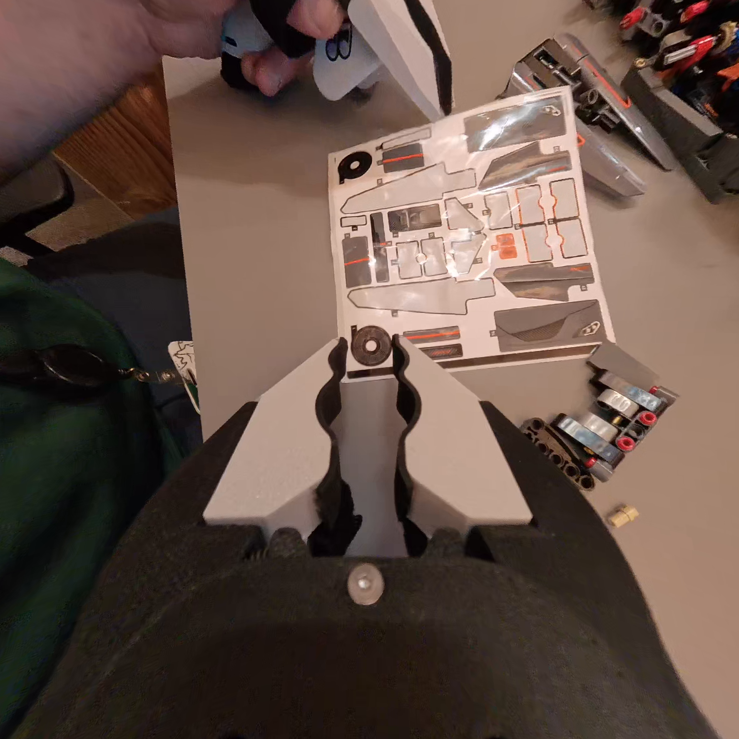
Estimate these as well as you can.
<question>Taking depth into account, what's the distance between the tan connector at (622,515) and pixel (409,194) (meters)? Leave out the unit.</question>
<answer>0.211</answer>
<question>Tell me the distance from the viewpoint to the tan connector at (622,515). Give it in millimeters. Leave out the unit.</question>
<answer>144</answer>
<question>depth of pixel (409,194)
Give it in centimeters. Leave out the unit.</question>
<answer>20.1</answer>
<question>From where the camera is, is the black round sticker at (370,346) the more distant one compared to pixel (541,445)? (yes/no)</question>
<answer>Yes</answer>
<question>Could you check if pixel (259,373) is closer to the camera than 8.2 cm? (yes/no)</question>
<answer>No</answer>
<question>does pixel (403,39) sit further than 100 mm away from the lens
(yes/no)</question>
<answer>Yes</answer>
